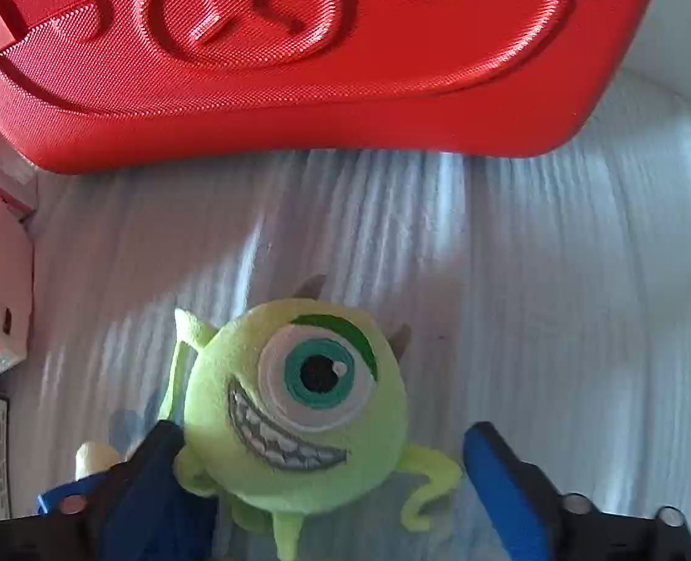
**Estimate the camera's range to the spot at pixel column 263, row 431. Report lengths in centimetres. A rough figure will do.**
About 8 cm

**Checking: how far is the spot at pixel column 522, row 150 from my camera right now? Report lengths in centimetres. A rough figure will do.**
About 15 cm

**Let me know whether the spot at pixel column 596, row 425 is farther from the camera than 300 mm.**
Nope

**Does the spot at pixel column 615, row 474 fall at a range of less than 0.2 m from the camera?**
Yep

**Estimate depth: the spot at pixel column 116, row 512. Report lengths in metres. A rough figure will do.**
About 0.06 m

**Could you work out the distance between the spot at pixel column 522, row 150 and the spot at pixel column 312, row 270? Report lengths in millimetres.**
About 108 mm

